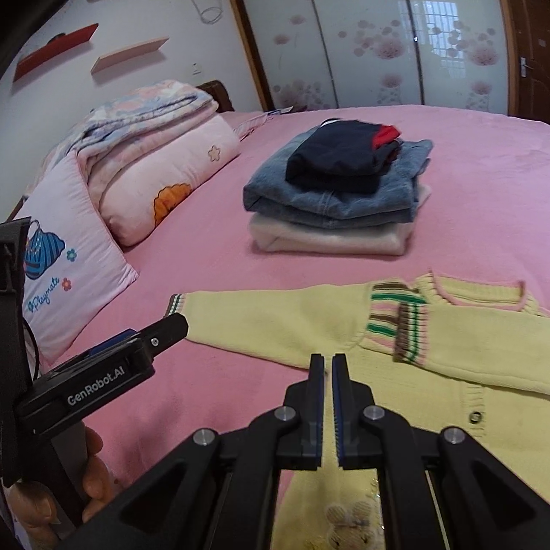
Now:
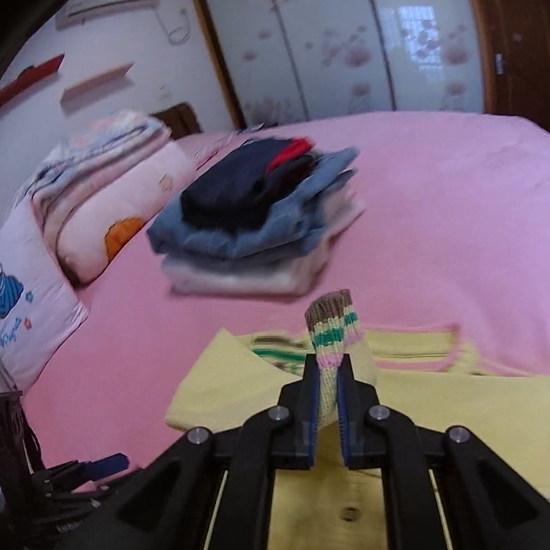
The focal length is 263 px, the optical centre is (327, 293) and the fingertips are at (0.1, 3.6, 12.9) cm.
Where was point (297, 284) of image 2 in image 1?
[399, 246]
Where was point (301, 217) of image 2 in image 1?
[412, 191]
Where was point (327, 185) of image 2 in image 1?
[420, 168]
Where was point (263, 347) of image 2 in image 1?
[383, 292]
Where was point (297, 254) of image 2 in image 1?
[405, 220]
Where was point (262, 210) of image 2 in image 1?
[375, 180]
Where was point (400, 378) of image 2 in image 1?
[489, 313]
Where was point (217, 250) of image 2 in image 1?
[327, 210]
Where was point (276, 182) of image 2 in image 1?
[384, 158]
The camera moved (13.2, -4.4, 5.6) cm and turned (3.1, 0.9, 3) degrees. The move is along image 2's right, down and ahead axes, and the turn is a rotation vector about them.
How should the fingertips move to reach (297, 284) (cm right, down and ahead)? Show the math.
Match in image 1: (399, 246)
Lens distortion: small
Without the rotation = (399, 246) rotated by (-3.1, -0.9, -3) degrees = (392, 257)
Parallax in x = 392 − 297 = 95 px
Pixels from centre = 392 − 327 = 65 px
Depth = (focal length × move right − pixels from centre × move ahead) ÷ parallax = (263 × 13.2 − 65 × 5.6) ÷ 95 = (3471.6 − 364) ÷ 95 = 3107.6 ÷ 95 = 32.7 cm
Right of the camera = (x − centre x) × depth ÷ focal length = (297 − 327) × 32.7 ÷ 263 = -3.7 cm
Down from the camera = (y − centre y) × depth ÷ focal length = (284 − 293) × 32.7 ÷ 263 = -1.1 cm
Offset = (right, down, depth) − fingertips = (-3.7, -1.1, 32.7) − (0.1, 3.6, 12.9) = (-3.8, -4.7, 19.8) cm
Between the fingers? no
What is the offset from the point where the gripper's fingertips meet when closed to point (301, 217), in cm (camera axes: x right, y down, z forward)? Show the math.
Match in image 1: (412, 191)
Lens distortion: too large to triangulate
Depth by eye ≈ 29.1 cm
Right of the camera ≈ -3.0 cm
Down from the camera ≈ -8.6 cm
Offset = (right, down, depth) − fingertips = (-3.0, -8.6, 29.1) − (0.1, 3.6, 12.9) = (-3.1, -12.2, 16.2) cm
Between the fingers? no
